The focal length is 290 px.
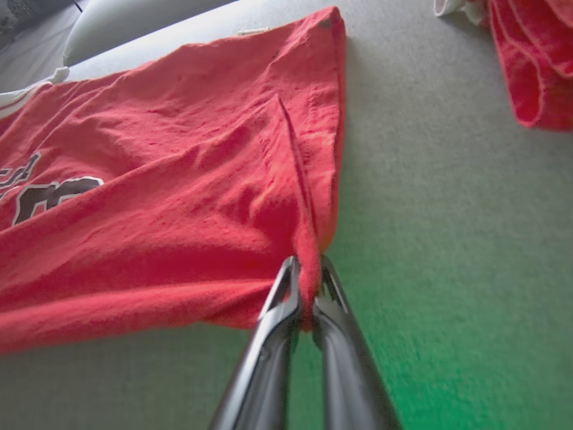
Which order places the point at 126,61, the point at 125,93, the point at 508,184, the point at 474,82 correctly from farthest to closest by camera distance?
the point at 126,61
the point at 125,93
the point at 474,82
the point at 508,184

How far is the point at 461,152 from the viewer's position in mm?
131

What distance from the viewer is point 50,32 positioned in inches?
72.36

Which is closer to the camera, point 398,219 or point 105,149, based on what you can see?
point 398,219

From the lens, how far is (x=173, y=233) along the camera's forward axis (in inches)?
5.69

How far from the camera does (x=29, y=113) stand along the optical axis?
0.268 m

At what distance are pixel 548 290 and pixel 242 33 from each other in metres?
0.274

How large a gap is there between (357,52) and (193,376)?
0.203 m

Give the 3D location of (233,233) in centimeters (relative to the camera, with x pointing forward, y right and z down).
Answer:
(13.6, -2.4, 0.9)

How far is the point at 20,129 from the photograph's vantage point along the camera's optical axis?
26.3 cm

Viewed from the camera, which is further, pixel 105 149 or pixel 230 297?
pixel 105 149

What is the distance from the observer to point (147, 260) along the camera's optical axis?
0.143 m

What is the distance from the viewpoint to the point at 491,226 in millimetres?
114

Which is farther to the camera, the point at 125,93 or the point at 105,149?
the point at 125,93

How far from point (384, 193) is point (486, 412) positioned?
0.089m

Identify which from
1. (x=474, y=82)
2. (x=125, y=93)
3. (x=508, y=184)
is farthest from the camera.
(x=125, y=93)

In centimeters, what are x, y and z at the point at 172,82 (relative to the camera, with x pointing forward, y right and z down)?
(22.0, -8.3, -9.8)

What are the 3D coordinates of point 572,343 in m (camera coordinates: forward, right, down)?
(0.092, 0.097, 0.044)

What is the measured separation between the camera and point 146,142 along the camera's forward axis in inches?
7.54

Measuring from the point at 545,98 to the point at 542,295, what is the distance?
7.3 centimetres

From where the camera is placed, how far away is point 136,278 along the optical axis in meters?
0.144

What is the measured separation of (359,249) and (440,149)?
0.062 m
